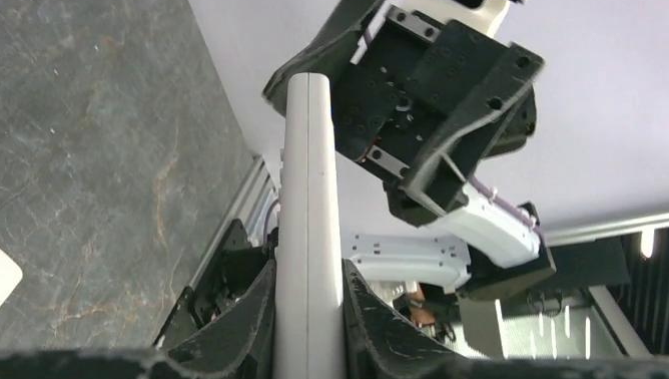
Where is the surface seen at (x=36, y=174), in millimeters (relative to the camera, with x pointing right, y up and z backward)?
(-236, 12, -331)

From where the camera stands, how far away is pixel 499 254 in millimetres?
516

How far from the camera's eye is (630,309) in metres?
4.502

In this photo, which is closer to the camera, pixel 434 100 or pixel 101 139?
pixel 434 100

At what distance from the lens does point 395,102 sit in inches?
10.37

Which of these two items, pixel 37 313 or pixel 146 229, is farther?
pixel 146 229

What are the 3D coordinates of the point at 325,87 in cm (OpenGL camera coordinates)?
(-0.3, 3.8, -16.3)

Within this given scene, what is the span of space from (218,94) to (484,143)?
55.7 centimetres

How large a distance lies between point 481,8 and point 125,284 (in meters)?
0.374

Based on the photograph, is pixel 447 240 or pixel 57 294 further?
pixel 447 240

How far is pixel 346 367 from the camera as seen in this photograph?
3.59 inches

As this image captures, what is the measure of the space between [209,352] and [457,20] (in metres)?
0.261

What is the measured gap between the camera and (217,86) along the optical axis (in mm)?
713

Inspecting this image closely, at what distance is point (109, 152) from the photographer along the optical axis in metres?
0.420

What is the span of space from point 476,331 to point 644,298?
13.326 feet

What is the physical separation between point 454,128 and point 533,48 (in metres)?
0.599

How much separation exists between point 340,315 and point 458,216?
364mm

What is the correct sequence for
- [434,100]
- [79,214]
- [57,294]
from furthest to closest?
[79,214]
[57,294]
[434,100]

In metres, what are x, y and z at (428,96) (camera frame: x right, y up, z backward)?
(0.054, 0.054, -0.258)

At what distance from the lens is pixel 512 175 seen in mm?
816

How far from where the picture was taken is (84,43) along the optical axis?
420mm

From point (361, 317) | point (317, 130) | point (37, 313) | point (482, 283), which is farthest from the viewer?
point (482, 283)

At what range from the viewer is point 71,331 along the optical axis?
0.329 metres
